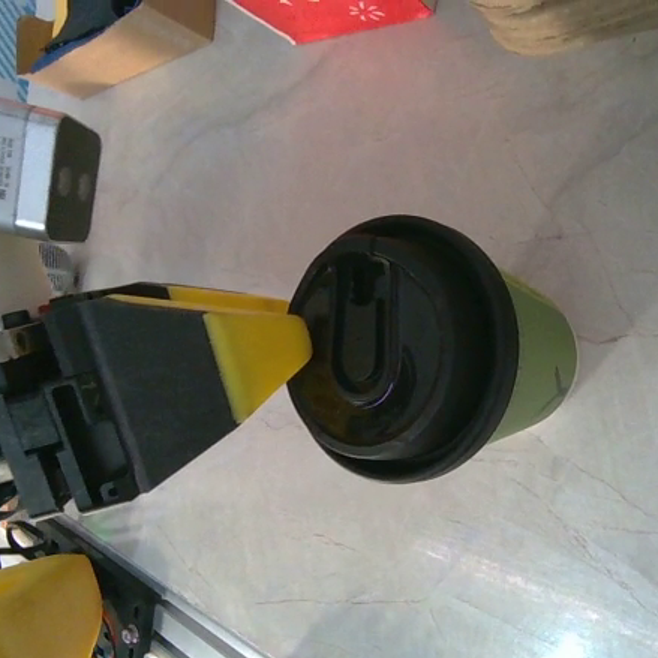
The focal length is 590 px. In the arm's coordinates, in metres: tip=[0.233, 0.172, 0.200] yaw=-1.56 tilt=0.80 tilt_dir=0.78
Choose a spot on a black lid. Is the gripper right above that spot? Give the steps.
Black lid: at (403, 390)
Going straight down, the gripper lands at: (652, 473)
Error right in the image: about -0.042 m
Error up in the image: about 0.033 m
Image right, in the arm's axes = (cos(yaw), sin(yaw)) = (cos(-1.56), sin(-1.56)) = (0.011, -1.000)
Image up, in the arm's axes = (-sin(yaw), cos(yaw)) = (1.000, 0.011)
Move = error right * image right + error up * image up = -0.042 * (0.011, -1.000) + 0.033 * (1.000, 0.011) = (0.033, 0.042) m
Target = tip + move = (0.233, 0.172) + (0.033, 0.042) = (0.266, 0.214) m
Distance to move = sqrt(0.033^2 + 0.042^2) = 0.053 m
Lined up (within 0.02 m)? 0.053 >= 0.02, so no
